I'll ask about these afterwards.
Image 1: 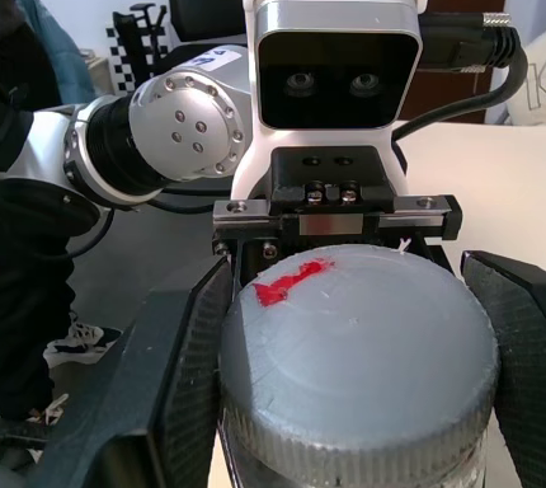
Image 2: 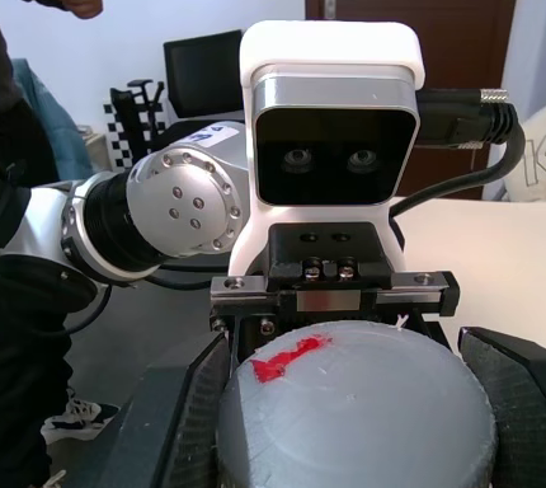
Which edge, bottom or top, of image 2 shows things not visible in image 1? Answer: top
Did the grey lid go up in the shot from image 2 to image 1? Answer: yes
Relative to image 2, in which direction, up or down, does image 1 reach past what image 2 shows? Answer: down
